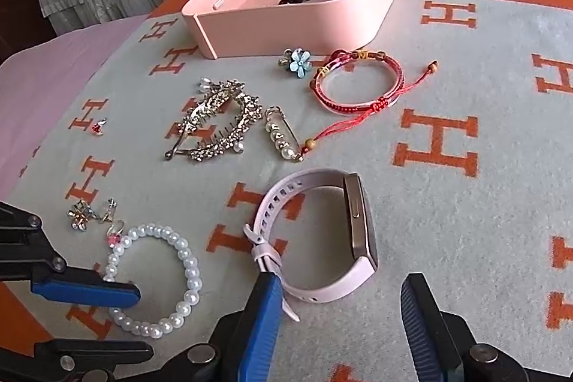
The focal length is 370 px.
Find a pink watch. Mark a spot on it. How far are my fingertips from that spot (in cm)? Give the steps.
Where the fingertips would meet: at (343, 297), depth ≈ 12.9 cm
Pink watch: at (299, 182), depth ≈ 19.2 cm
Ahead = object depth - fingertip depth = 19.2 - 12.9 = 6.3 cm
Right of the fingertips ≈ -2.3 cm
Down from the fingertips ≈ -4.4 cm
Straight-line distance = √(ahead² + right² + down²) = √(6.3² + (-2.3)² + (-4.4)²) = 8.0 cm
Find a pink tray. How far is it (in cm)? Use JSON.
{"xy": [235, 17], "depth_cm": 26.2}
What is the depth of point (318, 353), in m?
0.151
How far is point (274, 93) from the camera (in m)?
0.257
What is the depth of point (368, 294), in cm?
16.2
